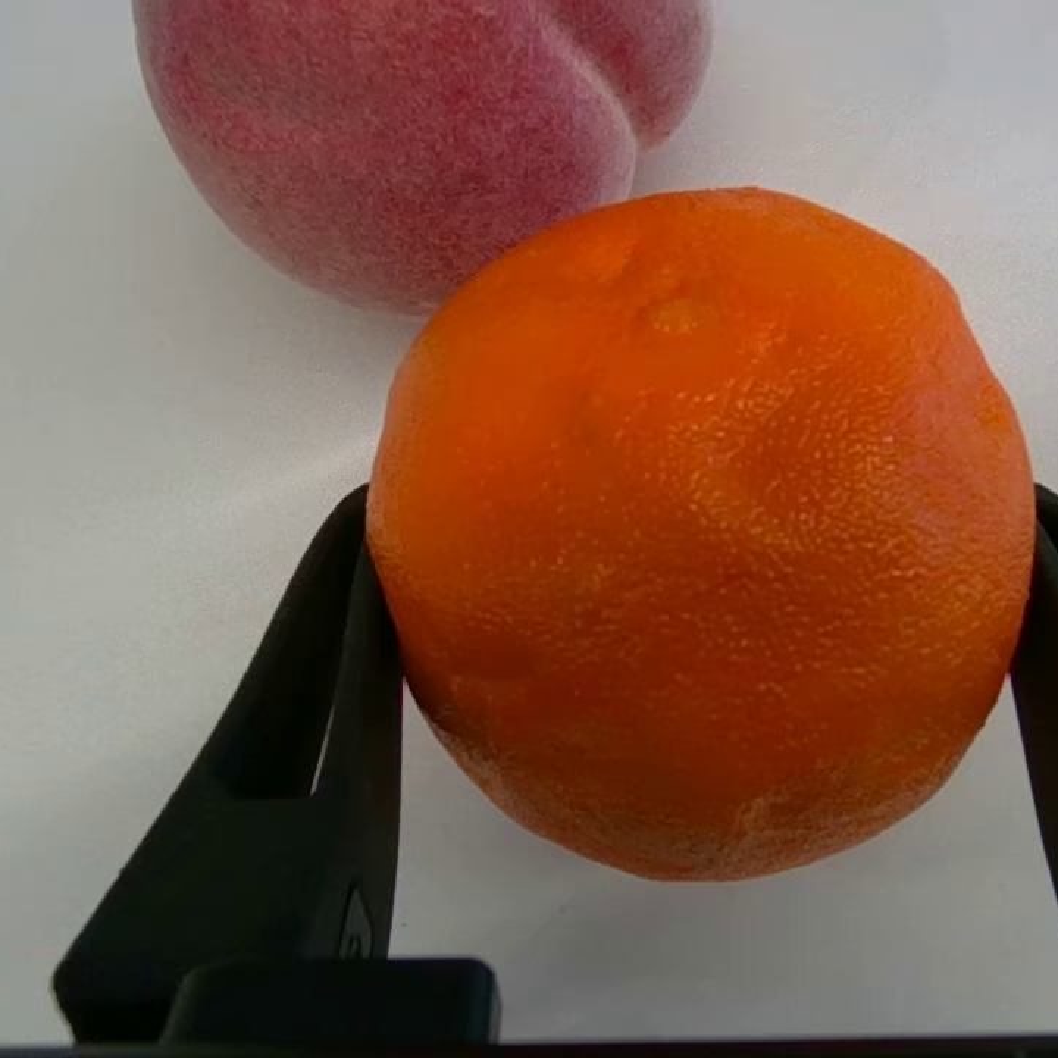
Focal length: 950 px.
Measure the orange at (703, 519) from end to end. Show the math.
True span ≈ 6.9 cm
Edge pixels: (616, 206), (800, 862)
Span in pixels = sqrt((800 - 616)^2 + (862 - 206)^2) = 681 px
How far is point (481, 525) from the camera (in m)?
0.084
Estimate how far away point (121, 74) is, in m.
0.163
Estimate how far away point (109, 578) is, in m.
0.160
